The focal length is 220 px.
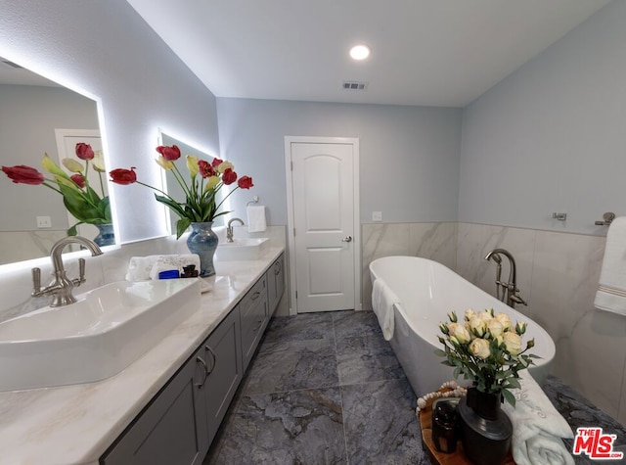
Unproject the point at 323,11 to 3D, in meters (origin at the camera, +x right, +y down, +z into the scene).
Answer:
(0.06, -1.35, 1.33)

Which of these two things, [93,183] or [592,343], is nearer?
[93,183]

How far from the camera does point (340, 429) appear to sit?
4.21 ft

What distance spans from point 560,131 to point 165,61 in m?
2.89

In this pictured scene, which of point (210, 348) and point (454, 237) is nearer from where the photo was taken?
point (210, 348)

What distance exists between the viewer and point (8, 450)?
423 mm

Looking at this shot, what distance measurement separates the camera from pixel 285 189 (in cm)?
251

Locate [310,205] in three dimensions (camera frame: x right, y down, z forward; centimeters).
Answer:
(-3, -32, 256)

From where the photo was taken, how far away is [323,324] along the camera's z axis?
7.95 ft

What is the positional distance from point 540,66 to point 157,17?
2764 mm

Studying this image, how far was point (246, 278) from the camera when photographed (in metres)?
1.49

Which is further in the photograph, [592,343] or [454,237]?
[454,237]

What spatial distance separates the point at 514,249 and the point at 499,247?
16 centimetres

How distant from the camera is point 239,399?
4.88ft

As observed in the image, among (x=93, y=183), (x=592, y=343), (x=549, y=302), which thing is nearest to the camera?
(x=93, y=183)

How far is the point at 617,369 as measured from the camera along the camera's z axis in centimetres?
129

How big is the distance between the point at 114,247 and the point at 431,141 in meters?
3.08

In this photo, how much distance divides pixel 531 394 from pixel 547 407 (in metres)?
0.04

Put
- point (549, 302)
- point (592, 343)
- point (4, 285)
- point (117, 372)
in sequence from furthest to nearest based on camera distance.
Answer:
point (549, 302), point (592, 343), point (4, 285), point (117, 372)

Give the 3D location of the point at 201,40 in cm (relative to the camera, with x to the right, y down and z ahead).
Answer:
(-80, -137, 155)

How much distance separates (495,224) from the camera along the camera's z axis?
217cm

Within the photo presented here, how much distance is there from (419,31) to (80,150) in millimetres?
2107

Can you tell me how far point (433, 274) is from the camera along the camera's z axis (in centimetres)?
235
